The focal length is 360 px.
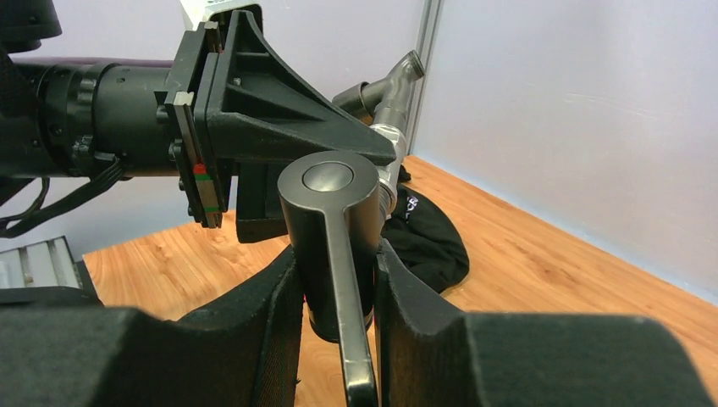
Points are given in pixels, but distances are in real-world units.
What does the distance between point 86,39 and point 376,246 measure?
507 mm

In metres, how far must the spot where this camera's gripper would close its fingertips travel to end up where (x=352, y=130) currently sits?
0.058

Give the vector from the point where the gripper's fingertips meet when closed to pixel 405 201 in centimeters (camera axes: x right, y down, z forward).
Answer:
(8.7, -2.0, 45.0)

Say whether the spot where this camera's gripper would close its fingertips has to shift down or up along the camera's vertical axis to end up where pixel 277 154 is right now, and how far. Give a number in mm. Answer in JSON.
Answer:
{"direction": "up", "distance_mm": 39}

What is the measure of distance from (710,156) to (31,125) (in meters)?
0.762

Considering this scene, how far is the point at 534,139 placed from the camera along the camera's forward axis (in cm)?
70.7

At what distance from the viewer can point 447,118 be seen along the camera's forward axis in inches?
33.16

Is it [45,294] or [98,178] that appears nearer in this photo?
[98,178]

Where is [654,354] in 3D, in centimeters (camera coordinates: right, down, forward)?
(2.7, 1.4, 3.2)

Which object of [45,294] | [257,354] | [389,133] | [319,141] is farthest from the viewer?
[45,294]

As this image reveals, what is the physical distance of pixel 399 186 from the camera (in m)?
0.620

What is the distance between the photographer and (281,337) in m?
0.084

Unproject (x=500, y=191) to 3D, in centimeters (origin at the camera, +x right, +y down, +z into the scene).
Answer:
(31.6, -2.2, 79.1)

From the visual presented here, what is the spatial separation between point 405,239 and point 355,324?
0.483 metres

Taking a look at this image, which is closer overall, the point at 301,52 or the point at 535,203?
the point at 301,52

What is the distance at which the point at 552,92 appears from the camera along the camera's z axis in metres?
0.662

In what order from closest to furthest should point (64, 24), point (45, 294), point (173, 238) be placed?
point (45, 294)
point (64, 24)
point (173, 238)

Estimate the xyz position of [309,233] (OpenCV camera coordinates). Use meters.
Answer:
(-0.013, 0.009, 0.102)

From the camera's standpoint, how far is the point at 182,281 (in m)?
0.479

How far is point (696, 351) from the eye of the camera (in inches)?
18.65

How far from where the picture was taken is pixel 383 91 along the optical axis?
219 millimetres

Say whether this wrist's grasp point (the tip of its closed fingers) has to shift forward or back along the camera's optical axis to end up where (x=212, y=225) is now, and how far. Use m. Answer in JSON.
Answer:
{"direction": "forward", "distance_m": 0.043}

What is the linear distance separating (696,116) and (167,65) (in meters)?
0.691

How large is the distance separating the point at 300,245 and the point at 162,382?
68mm

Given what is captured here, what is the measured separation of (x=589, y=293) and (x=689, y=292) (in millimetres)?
183

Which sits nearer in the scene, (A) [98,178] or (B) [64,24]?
(A) [98,178]

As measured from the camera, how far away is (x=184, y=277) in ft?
1.592
